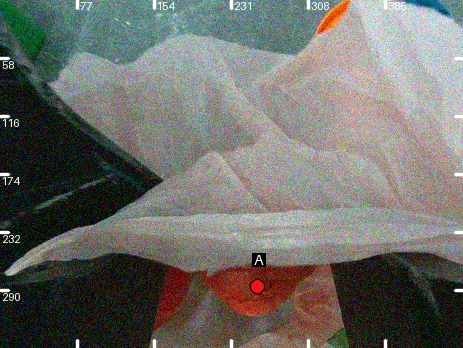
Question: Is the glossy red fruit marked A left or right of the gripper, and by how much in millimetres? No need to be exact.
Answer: 4 mm right

